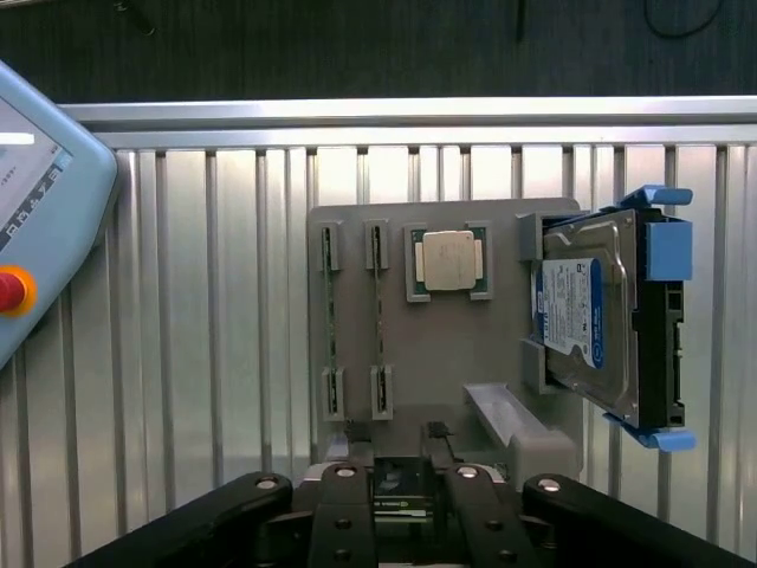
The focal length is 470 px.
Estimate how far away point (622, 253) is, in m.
0.22
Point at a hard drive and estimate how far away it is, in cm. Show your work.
Location: (608, 318)
Opposite edges: (605, 410), (612, 210)
Apparent size = sqrt((612 - 605)^2 + (410 - 210)^2) = 200 px
Real size: about 10.3 cm
Distance = focal length * real size / apparent size = 470 * 10.3 / 200 = 24.2 cm
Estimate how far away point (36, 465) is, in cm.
37.5
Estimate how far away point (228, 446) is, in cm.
37.2
